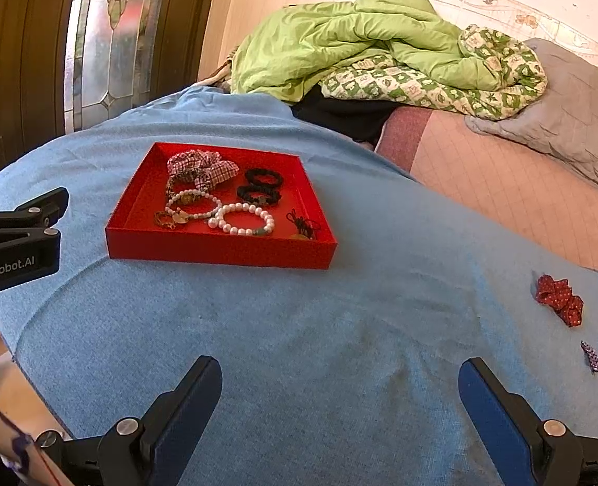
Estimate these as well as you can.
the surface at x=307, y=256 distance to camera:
0.333 metres
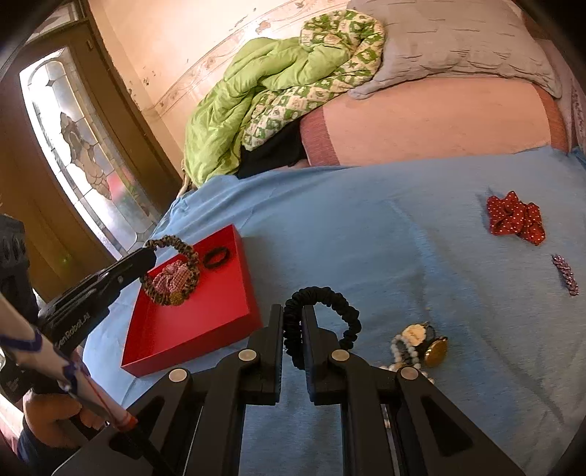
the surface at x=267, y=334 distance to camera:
0.096 metres
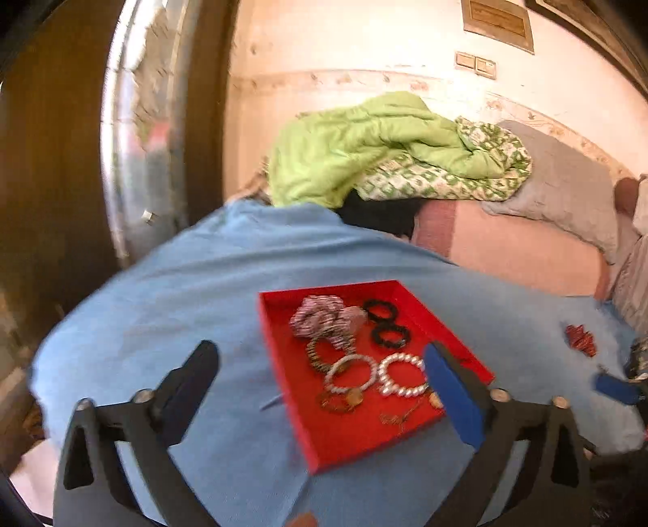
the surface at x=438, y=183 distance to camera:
0.604 metres
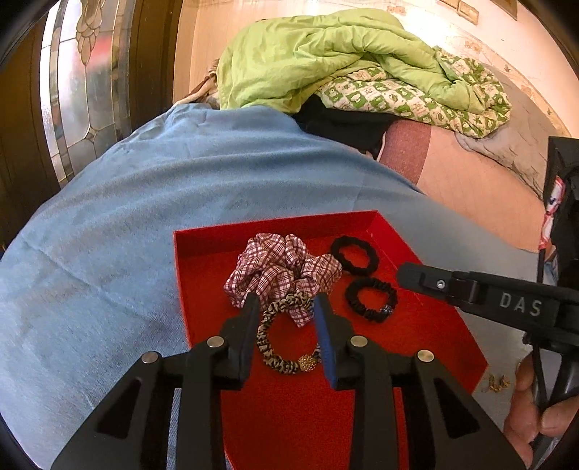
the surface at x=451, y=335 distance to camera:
0.177 metres
